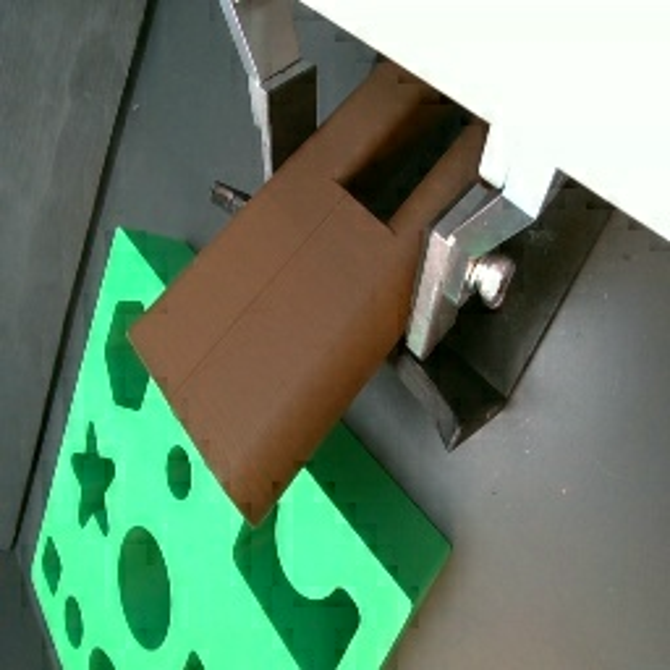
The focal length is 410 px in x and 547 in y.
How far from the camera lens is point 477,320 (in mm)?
175

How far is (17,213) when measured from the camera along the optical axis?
34.0 centimetres

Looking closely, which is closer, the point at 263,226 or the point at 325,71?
the point at 263,226

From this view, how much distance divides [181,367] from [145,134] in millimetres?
256

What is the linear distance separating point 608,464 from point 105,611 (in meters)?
0.284

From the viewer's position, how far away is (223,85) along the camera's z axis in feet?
0.893

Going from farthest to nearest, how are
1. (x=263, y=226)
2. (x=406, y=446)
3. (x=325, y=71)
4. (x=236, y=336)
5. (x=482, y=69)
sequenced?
(x=325, y=71), (x=406, y=446), (x=263, y=226), (x=236, y=336), (x=482, y=69)

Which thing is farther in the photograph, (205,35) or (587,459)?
(205,35)

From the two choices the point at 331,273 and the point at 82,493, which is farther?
the point at 82,493

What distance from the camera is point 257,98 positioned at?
0.149 m

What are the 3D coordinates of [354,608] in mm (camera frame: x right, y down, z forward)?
(14, 105, 210)

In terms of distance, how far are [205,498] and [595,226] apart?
0.194 m

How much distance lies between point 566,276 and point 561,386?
3.3cm

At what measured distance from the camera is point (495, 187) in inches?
4.21

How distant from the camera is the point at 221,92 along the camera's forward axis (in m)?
0.273

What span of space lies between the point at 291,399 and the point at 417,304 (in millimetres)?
43

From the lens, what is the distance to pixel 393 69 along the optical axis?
0.529 feet

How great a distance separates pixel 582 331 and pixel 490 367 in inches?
1.40

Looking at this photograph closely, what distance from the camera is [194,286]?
13.2cm

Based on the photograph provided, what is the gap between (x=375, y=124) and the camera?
0.154m

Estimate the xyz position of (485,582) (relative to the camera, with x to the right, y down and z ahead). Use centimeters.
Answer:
(6.9, 8.1, 17.8)

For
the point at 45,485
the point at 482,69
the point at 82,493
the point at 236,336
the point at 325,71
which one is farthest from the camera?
the point at 45,485

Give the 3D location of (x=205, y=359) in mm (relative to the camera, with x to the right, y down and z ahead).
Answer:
(-36, 5, 121)
